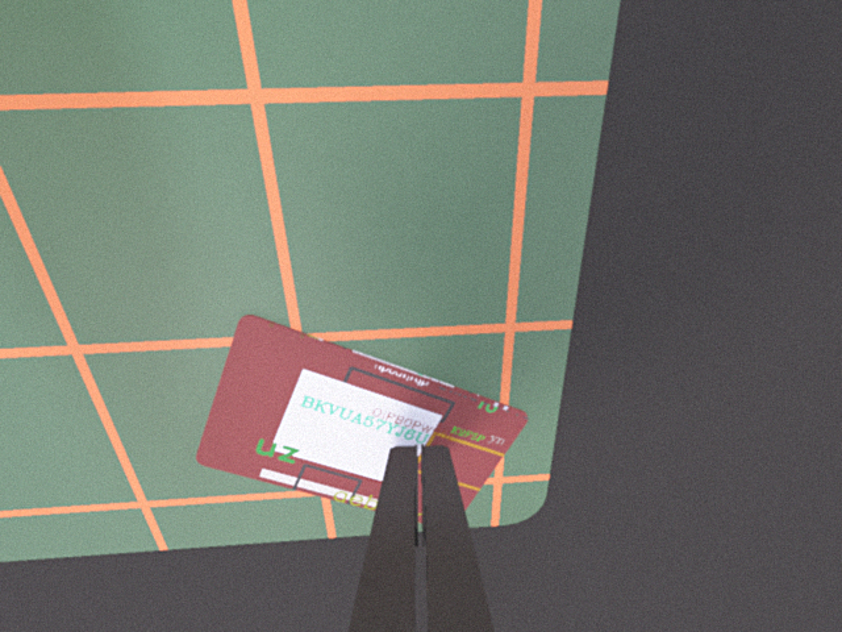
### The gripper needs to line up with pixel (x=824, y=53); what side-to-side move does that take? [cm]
Roughly 8.6 centimetres to the right for pixel (x=824, y=53).

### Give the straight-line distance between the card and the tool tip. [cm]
2.5 centimetres, roughly.

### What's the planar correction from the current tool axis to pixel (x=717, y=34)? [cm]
Needs 6.1 centimetres to the right and 10.5 centimetres up to point at pixel (x=717, y=34).

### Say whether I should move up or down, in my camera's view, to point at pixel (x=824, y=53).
Move up in the image.

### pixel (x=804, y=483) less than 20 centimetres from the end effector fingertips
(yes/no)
yes

